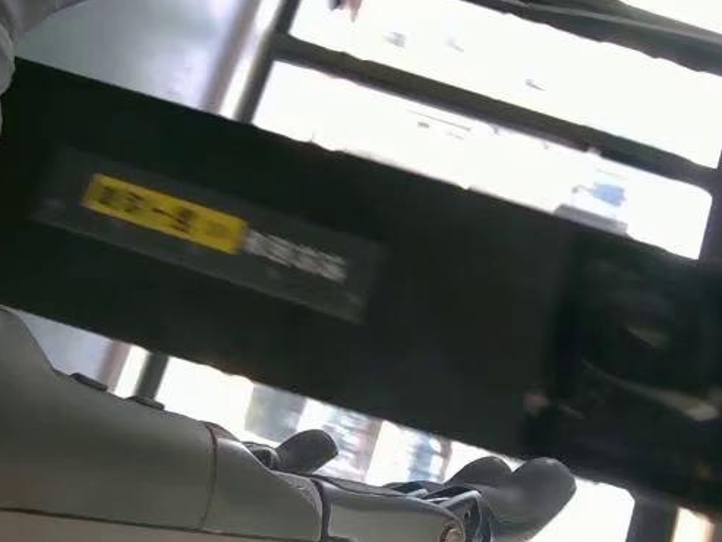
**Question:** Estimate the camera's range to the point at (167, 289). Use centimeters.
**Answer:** Its depth is about 37.3 centimeters.

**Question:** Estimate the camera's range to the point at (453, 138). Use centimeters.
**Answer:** Its depth is about 291.2 centimeters.

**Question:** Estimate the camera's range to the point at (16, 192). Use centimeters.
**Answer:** Its depth is about 38.5 centimeters.

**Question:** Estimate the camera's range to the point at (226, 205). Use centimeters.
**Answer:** Its depth is about 38.1 centimeters.

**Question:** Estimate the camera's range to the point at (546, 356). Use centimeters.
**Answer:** Its depth is about 36.2 centimeters.

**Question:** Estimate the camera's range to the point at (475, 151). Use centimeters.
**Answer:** Its depth is about 289.9 centimeters.

